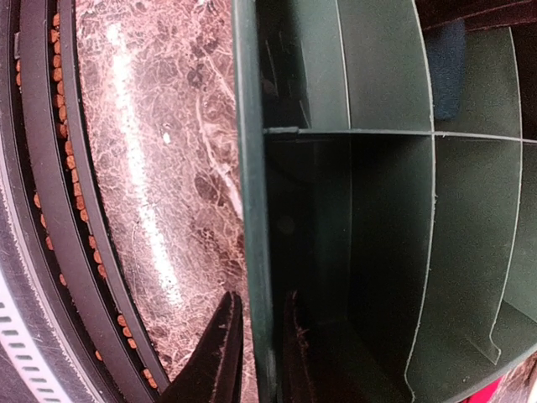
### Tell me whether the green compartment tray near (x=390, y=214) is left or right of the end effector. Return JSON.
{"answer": "right"}

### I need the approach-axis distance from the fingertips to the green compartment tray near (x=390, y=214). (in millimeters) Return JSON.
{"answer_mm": 38}

